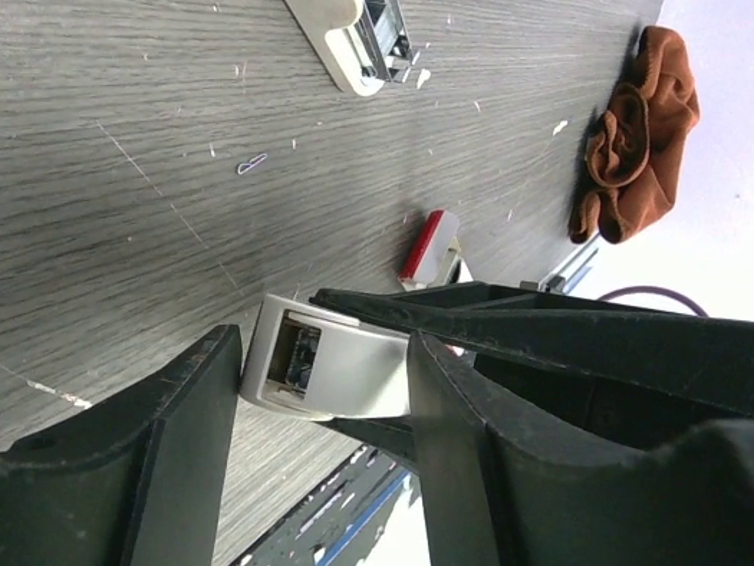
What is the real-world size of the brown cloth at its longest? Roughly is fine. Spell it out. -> twenty centimetres
